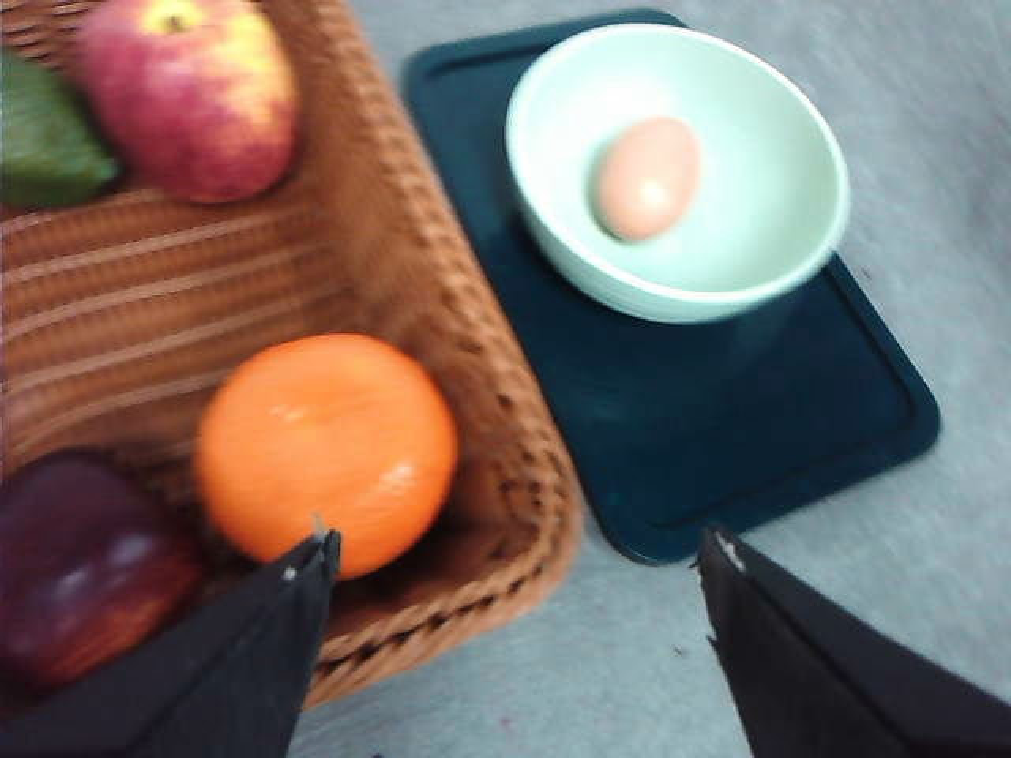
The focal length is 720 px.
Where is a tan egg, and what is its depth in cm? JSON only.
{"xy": [646, 177], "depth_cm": 31.8}
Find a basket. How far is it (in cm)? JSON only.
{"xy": [397, 237], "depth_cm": 26.4}
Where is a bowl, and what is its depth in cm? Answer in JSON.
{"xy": [743, 237], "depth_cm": 32.5}
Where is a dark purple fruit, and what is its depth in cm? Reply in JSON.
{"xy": [79, 570], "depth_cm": 18.4}
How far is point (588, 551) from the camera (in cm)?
27.7
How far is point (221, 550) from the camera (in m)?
0.237
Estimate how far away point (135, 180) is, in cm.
29.8
